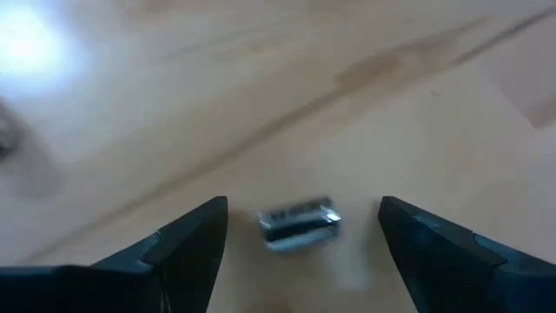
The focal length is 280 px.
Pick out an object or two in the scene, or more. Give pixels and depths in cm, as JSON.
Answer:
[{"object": "small silver socket", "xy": [299, 223], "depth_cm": 10.3}]

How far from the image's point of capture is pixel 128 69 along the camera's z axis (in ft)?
0.416

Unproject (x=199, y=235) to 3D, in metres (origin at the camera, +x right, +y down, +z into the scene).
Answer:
(-0.022, 0.021, 0.077)

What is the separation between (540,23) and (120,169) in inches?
7.96

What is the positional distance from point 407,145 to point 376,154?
0.014 meters

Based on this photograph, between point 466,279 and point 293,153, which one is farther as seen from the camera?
point 293,153

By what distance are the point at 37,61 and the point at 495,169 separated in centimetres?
20.6

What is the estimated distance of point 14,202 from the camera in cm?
11.0

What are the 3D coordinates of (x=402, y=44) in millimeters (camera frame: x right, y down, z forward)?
(57, -53, 130)

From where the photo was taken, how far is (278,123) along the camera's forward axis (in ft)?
0.390

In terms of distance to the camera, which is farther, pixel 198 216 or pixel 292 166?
pixel 292 166

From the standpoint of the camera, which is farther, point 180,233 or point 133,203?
point 133,203

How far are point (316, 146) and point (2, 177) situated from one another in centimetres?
12.8

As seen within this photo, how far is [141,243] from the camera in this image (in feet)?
0.225

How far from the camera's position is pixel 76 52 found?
129 mm

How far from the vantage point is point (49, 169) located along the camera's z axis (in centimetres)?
11.4

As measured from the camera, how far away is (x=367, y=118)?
0.119 meters

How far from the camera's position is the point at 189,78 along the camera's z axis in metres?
0.125
